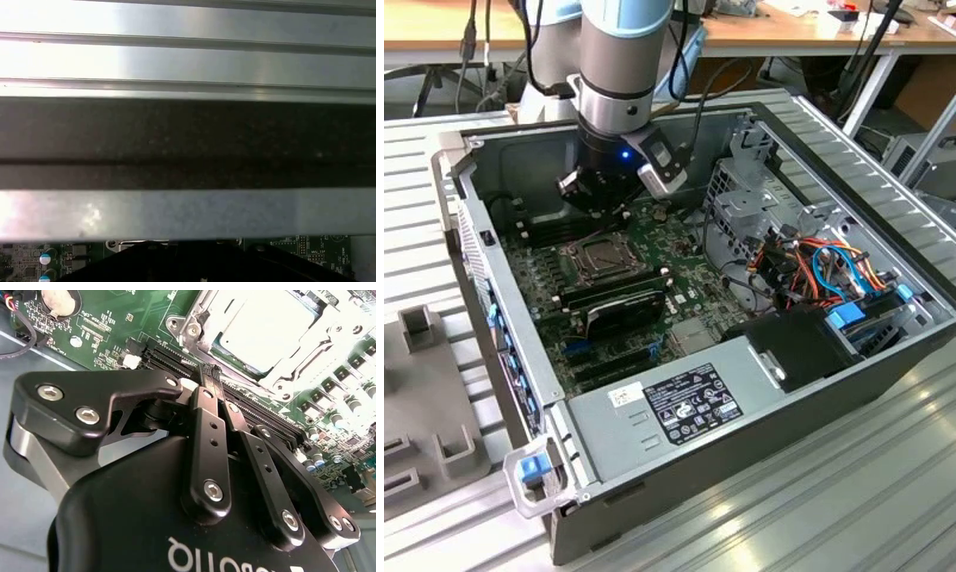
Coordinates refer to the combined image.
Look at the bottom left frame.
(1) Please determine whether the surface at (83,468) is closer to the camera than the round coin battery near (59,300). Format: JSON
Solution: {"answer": true}
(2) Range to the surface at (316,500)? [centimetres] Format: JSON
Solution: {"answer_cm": 9.8}
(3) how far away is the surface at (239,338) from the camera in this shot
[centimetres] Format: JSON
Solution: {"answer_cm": 14.2}
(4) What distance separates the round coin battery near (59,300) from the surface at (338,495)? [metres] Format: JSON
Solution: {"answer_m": 0.277}
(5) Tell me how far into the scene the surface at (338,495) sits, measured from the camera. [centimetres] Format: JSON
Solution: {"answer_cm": 22.4}
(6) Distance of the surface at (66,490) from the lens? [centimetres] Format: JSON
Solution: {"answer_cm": 6.5}
